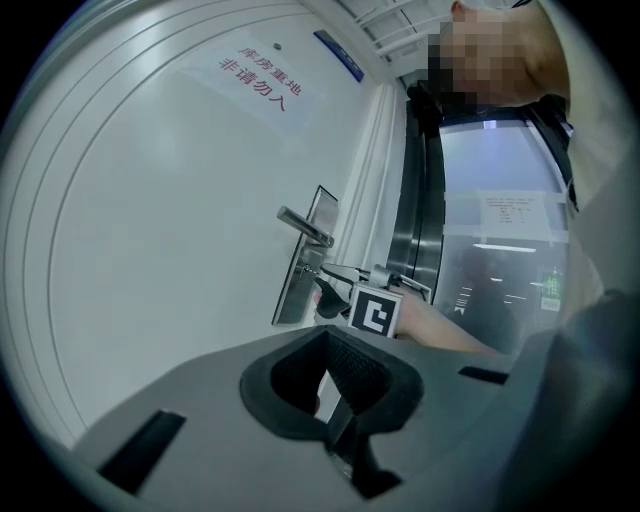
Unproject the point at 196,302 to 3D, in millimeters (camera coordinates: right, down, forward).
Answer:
(-199, 76, 195)

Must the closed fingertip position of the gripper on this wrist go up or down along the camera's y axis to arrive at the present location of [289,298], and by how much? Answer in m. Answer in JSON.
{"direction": "down", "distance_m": 0.038}

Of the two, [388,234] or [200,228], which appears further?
[388,234]

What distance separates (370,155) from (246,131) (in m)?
0.380

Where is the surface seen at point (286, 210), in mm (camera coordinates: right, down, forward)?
(-53, -68, 221)

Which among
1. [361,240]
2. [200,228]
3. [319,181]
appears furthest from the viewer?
[361,240]

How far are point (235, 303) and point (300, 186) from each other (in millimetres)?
266

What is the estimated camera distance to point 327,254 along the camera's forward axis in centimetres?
36.4

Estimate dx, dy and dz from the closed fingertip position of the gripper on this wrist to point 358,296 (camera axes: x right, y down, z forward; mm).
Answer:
(36, -4, 62)

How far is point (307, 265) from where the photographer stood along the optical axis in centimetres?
32.9

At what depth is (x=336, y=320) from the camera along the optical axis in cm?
20.2

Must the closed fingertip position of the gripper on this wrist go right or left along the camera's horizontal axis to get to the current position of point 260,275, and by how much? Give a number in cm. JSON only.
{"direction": "left", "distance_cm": 12.1}

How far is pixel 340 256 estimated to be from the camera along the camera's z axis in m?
0.365

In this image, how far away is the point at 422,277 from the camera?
1.814 feet

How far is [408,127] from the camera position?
712 mm

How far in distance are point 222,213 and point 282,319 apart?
0.234m

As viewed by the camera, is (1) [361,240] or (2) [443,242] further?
(2) [443,242]

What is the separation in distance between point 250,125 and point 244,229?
20.4cm

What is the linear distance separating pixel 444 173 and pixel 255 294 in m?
1.000

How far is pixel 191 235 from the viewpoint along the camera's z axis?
0.187m

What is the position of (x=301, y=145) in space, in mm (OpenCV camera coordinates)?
(-45, -249, 297)

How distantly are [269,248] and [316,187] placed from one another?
18.1 centimetres

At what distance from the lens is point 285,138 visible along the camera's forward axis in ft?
0.884

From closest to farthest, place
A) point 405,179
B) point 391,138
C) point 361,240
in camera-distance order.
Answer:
point 361,240, point 391,138, point 405,179

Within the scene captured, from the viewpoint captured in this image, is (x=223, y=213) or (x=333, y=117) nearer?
(x=223, y=213)

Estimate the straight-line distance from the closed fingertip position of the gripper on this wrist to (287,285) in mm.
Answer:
206

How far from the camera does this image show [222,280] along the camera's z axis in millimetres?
223
